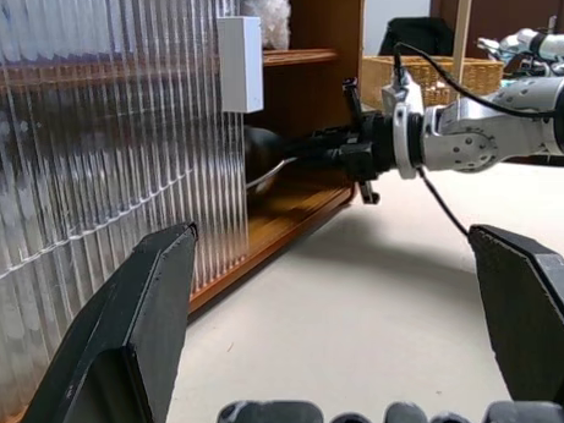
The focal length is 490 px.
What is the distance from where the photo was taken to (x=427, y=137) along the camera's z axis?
0.395 m

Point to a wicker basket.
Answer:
[425, 73]

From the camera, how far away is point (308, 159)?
18.13 inches

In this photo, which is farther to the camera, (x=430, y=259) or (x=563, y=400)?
(x=430, y=259)

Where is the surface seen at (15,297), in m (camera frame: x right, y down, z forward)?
(-0.112, 0.036, 0.207)

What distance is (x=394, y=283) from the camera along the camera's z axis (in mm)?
357

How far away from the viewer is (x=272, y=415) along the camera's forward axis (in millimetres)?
62

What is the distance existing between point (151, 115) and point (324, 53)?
24.4cm

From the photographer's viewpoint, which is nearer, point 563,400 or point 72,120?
point 563,400

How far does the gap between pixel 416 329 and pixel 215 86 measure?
198 mm

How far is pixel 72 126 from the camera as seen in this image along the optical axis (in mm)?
221

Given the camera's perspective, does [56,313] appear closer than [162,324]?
No

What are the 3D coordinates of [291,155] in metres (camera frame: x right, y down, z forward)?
(0.010, -0.054, 0.468)

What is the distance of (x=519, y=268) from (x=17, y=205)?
19.3 centimetres

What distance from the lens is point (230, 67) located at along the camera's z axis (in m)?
0.301

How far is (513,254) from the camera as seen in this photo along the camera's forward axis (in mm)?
89

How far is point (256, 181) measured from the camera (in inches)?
17.84
